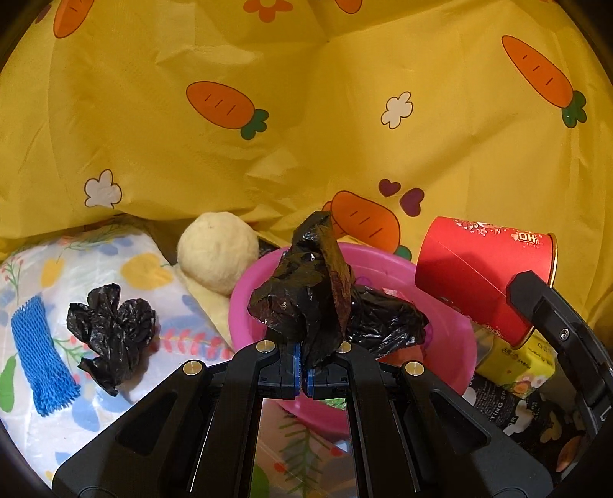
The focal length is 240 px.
From the camera's point of view, is the cream plush ball at (218, 249) more than 200 mm away? Yes.
Which of the two, the crumpled black plastic bag at (307, 291) or the pink basin at (452, 337), is further from the camera? The pink basin.
The red can at (471, 280) is how far from the camera (millimetres)? Around 101 mm.
which is deeper the spot at (140, 322) or the spot at (313, 182) The spot at (313, 182).
How far is the yellow carrot-print cloth at (307, 115) from me, looking through this camera (millimetres)? Around 420 mm.
